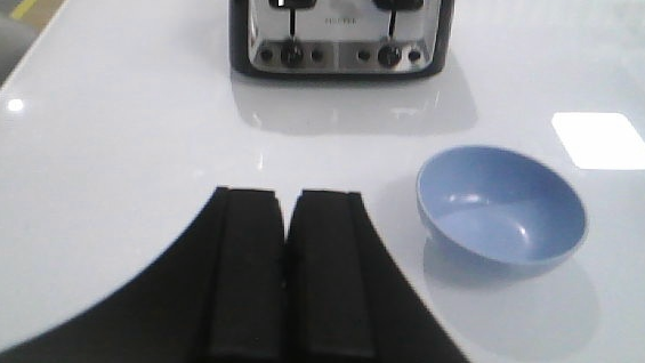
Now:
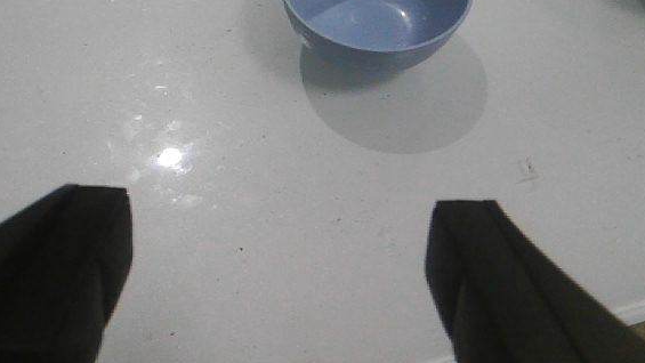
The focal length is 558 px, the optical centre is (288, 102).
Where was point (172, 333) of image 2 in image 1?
out of view
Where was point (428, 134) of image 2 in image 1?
[540, 348]
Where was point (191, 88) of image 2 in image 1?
hidden
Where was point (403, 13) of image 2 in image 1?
[523, 230]
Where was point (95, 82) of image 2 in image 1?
hidden
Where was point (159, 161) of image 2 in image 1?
hidden
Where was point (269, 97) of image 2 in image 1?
hidden
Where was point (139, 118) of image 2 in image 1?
hidden
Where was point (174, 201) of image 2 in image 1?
hidden
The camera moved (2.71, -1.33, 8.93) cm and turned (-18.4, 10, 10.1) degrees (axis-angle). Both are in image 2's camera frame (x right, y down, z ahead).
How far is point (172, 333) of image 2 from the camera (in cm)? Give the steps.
In image 1: out of view, so can't triangulate
Depth by eye ≈ 30.8 cm
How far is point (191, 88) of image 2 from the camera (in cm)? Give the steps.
In image 1: hidden, so can't triangulate
Depth by eye ≈ 40.4 cm
